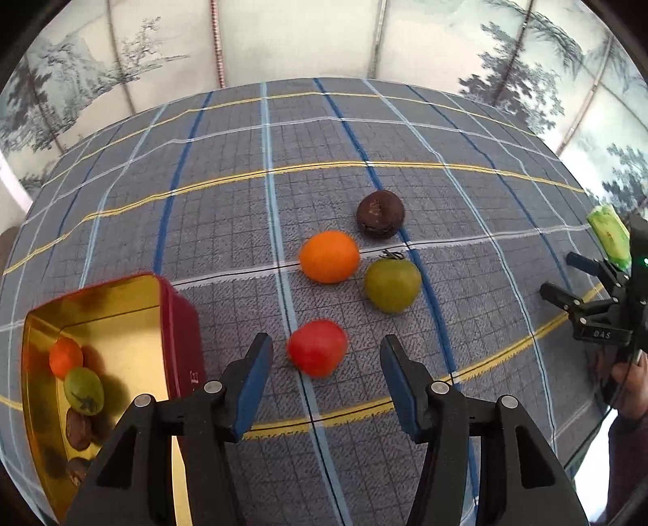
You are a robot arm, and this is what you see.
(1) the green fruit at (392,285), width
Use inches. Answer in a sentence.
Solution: Side to side, the width of the green fruit at (392,285) is about 1.4 in.
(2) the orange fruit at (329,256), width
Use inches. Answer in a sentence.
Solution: Side to side, the width of the orange fruit at (329,256) is about 1.6 in.
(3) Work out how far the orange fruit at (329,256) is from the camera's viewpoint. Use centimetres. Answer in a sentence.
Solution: From the lens, the orange fruit at (329,256) is about 15.5 cm away.
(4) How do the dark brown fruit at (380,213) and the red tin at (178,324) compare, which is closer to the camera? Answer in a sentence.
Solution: Out of the dark brown fruit at (380,213) and the red tin at (178,324), closest to the camera is the red tin.
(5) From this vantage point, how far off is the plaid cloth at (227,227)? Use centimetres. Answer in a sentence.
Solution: Measured from the camera, the plaid cloth at (227,227) is 19.5 cm away.
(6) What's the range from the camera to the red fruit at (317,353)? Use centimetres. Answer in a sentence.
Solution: The camera is separated from the red fruit at (317,353) by 12.6 cm.
